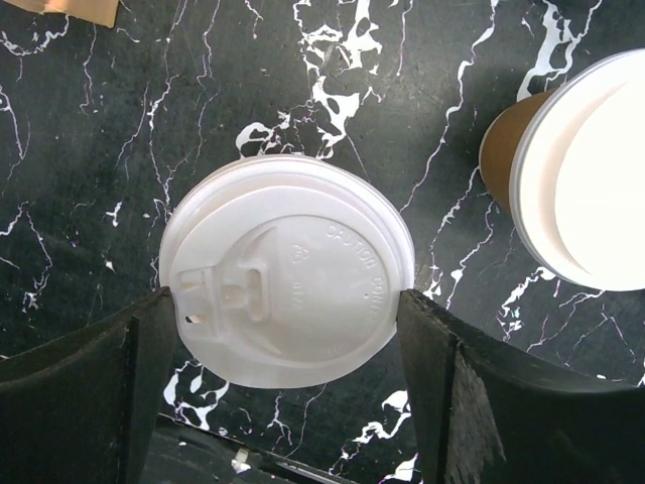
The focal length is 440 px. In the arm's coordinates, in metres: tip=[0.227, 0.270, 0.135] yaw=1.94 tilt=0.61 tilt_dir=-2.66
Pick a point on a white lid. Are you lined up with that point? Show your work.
White lid: at (288, 252)
Where the gripper would land if it went straight down: (286, 298)
Gap right in the picture ≈ 0.001 m
Gap up in the picture ≈ 0.018 m
Picture right, in the arm's axes = (cos(yaw), sin(yaw)) = (cos(1.94), sin(1.94)) = (-0.361, 0.933)
Picture up, in the arm's axes = (-sin(yaw), cos(yaw)) = (-0.933, -0.361)
Move = gap right · picture right + gap up · picture up = 0.001 · (-0.361, 0.933) + 0.018 · (-0.933, -0.361) = (-0.017, -0.006) m
New position = tip + move = (0.227, 0.270) + (-0.017, -0.006) = (0.210, 0.264) m
Length of the move = √((-0.017)² + (-0.006)²) = 0.018 m
Lined up (within 0.02 m)? 0.018 < 0.02, so yes
